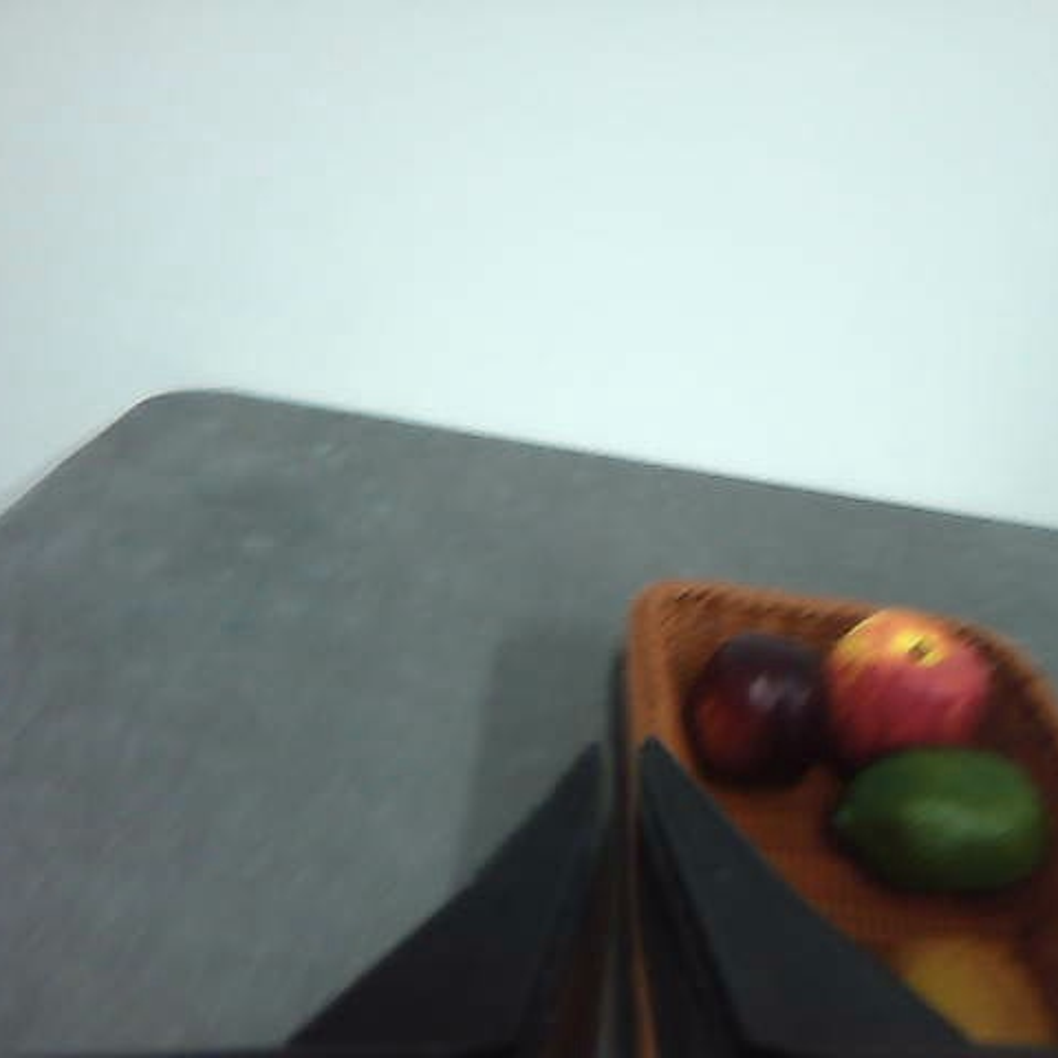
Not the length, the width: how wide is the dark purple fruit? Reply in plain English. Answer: Measured across, the dark purple fruit comes to 58 millimetres.
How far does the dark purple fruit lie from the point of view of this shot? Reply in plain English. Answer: The dark purple fruit appears at a camera distance of 419 millimetres.
